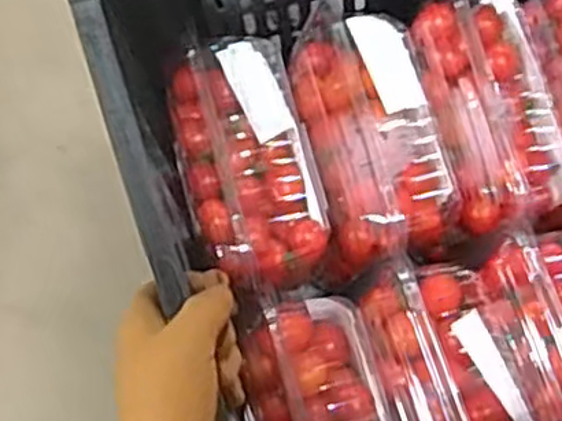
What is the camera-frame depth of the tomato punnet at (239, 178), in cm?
53.2
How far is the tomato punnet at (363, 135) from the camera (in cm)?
54.7
